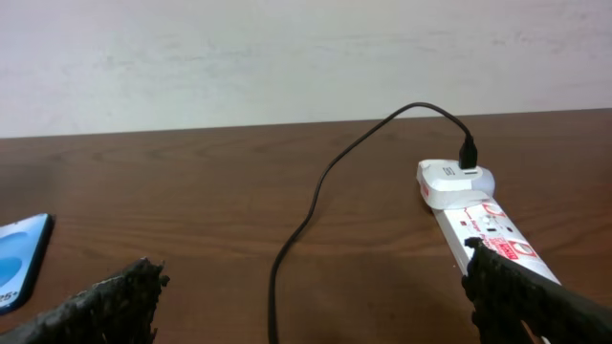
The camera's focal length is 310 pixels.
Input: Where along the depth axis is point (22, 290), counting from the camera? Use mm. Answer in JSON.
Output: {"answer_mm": 305}
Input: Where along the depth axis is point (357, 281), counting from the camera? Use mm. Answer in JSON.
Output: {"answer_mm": 289}
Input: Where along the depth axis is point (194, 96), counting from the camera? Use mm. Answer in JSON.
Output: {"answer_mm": 603}
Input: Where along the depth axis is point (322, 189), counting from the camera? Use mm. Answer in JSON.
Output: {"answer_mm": 419}
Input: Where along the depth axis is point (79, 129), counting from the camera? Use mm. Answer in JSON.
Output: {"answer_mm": 654}
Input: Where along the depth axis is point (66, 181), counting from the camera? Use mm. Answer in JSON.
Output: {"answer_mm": 504}
